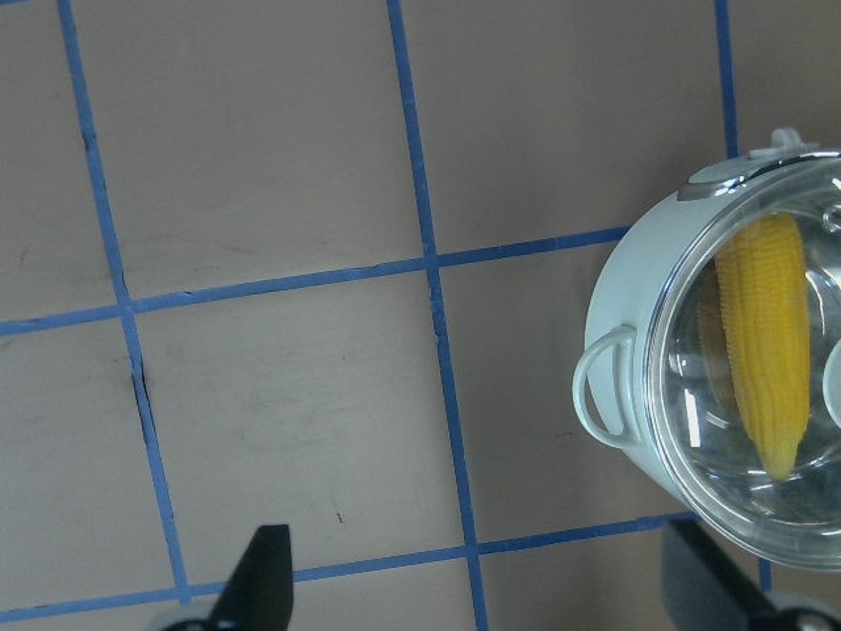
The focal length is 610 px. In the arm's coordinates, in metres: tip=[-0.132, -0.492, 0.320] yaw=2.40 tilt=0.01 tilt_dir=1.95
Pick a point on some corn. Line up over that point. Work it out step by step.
Corn: pixel (760, 266)
Spot straight below the gripper: (438, 346)
Offset right in the image ≈ 0.200 m
Offset up in the image ≈ 0.063 m
Image right, in the arm's axes = (cos(yaw), sin(yaw)) = (cos(2.40), sin(2.40)) = (-0.737, 0.675)
Image up, in the arm's axes = (-sin(yaw), cos(yaw)) = (-0.675, -0.737)
Move = offset right * image right + offset up * image up = 0.200 * (-0.737, 0.675) + 0.063 * (-0.675, -0.737) = (-0.190, 0.089) m
New position = tip + move = (-0.132, -0.492) + (-0.190, 0.089) = (-0.322, -0.403) m
Length of the move = sqrt((-0.190)^2 + 0.089^2) = 0.210 m
Lined up before moving (within 0.02 m)? 0.210 >= 0.02, so no
